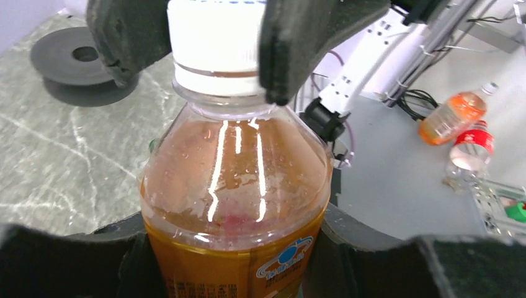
The arm must reach the white cap at (x=214, y=25), starting from the bottle at (x=463, y=108); which direction across the image is that, right or left?
left

With two side-by-side cameras at this spot, which would have the smaller pixel offset between views: the bottle at (x=463, y=108) or the white cap at (x=214, y=25)?
the bottle

From the camera's viewpoint, would 'go right of the white cap at (x=214, y=25)' be a good hint for finding the bottle at (x=463, y=108)?
yes

Towing the bottle at (x=463, y=108) and the white cap at (x=214, y=25) away from the lens together, is the white cap at (x=214, y=25) the trailing one?
yes

